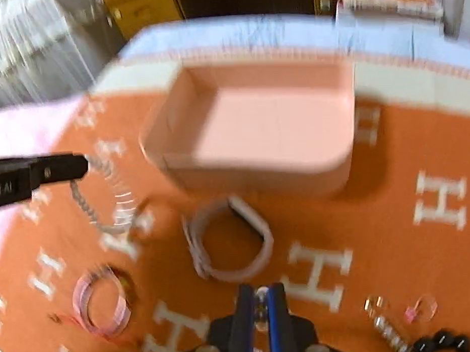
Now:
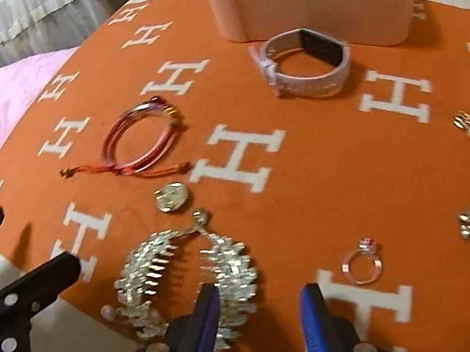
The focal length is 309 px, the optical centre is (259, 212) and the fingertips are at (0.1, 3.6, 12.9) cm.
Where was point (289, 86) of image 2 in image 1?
[213, 275]
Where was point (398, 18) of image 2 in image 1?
[331, 179]
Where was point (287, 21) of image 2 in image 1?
[220, 181]
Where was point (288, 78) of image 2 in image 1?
[211, 270]
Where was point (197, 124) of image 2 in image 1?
[146, 298]
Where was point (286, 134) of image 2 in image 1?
[210, 321]
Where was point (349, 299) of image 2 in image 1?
out of view
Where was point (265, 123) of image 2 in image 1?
[195, 306]
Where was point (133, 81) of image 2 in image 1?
[95, 227]
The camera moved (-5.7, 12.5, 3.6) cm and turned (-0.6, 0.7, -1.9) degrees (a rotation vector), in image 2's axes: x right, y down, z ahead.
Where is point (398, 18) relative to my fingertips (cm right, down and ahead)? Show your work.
In image 1: (331, 179)
Lens distortion: too large to triangulate
Depth by eye ~ 18.5 cm
Right of the camera ~ 10.7 cm
Down from the camera ~ -15.0 cm
Offset = (right, down, depth) - fingertips = (10.7, -15.0, 18.5) - (0.1, 3.6, 12.9) = (10.6, -18.6, 5.6) cm
Would the fingertips close on that exact spot? no
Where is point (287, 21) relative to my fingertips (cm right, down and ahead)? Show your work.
In image 1: (220, 181)
Lens distortion: too large to triangulate
Depth by eye ~ 21.1 cm
Right of the camera ~ 2.3 cm
Down from the camera ~ -15.2 cm
Offset = (right, down, depth) - fingertips = (2.3, -15.2, 21.1) - (0.1, 3.6, 12.9) = (2.2, -18.8, 8.2) cm
Would the fingertips close on that exact spot? no
